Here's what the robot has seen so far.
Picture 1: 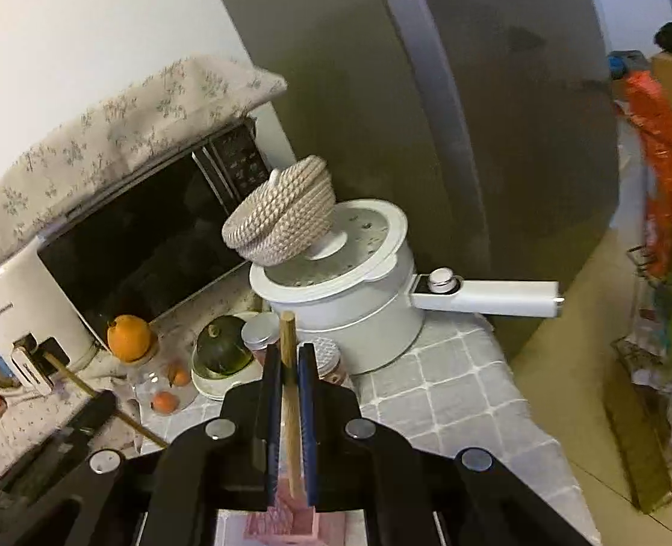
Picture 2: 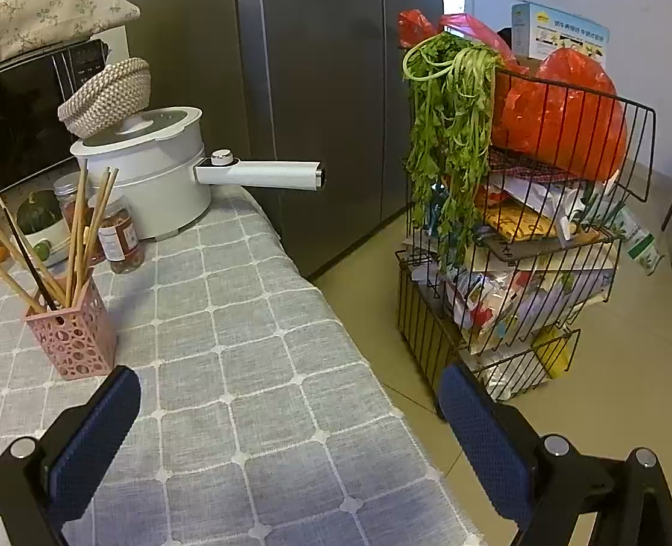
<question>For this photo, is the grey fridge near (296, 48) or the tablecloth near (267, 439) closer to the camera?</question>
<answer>tablecloth</answer>
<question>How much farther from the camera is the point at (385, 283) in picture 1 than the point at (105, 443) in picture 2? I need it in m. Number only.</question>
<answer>0.394</answer>
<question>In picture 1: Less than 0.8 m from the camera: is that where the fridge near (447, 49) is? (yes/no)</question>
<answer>Yes</answer>
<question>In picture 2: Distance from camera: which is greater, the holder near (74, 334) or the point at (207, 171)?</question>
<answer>point at (207, 171)</answer>
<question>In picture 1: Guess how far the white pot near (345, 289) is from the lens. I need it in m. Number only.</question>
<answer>0.436</answer>
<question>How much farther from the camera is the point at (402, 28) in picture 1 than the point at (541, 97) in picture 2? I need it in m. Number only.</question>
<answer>0.156</answer>
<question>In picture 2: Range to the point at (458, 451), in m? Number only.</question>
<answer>0.603</answer>
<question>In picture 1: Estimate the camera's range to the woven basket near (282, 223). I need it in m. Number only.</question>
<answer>0.455</answer>
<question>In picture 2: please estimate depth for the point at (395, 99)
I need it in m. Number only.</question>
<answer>0.952</answer>
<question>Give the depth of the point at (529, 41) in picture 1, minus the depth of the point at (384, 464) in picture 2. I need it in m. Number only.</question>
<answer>0.230</answer>
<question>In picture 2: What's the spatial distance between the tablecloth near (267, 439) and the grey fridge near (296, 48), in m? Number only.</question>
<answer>0.654</answer>
